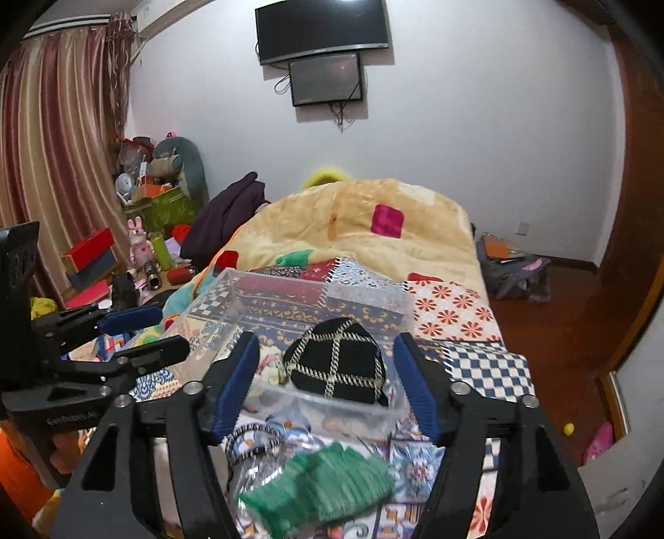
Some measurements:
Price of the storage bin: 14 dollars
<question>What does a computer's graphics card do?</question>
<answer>It processes images and video so they can be shown on a screen.</answer>
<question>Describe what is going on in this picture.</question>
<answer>Black gripper arms with blue pads reach over a bed covered in patterned fabric, in a room with two screens on the wall, a striped curtain and a pile of belongings in the corner.</answer>
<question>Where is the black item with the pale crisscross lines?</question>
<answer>It is in the clear container on the bed.</answer>
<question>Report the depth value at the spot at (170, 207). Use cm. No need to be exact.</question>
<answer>About 143 centimeters.</answer>
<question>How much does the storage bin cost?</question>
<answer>The storage bin costs 14 dollars.</answer>
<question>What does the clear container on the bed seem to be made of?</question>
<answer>It seems to be made of transparent plastic.</answer>
